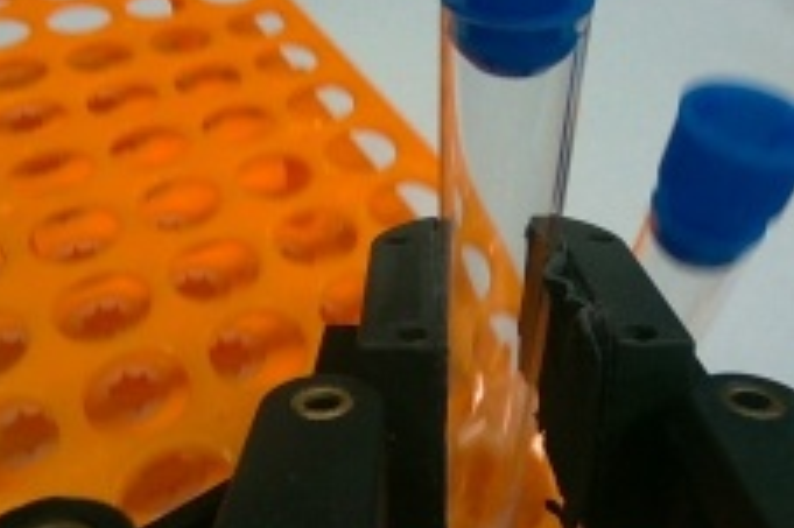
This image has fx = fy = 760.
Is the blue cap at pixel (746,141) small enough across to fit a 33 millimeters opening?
Yes.
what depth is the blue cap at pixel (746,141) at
8.6 centimeters.
